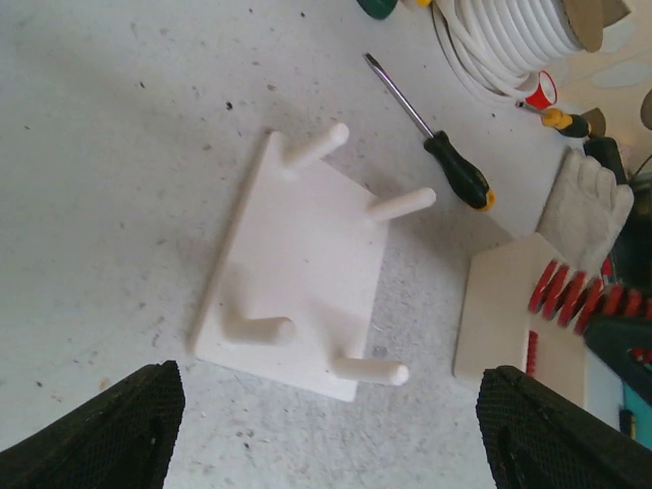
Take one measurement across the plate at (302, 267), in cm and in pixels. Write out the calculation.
Physical size ~ 15.6 cm
Opposite edges: (290, 385), (351, 180)
Apparent size = sqrt((351 - 290)**2 + (385 - 180)**2) = 214 px
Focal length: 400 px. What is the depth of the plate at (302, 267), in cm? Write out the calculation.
Distance = focal length * physical size / apparent size = 400 * 15.6 / 214 = 29.2 cm
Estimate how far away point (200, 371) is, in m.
0.23
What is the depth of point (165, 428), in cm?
8.5
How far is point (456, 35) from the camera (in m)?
0.43
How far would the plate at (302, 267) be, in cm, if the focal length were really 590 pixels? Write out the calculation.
Distance = focal length * physical size / apparent size = 590 * 15.6 / 214 = 43.0 cm
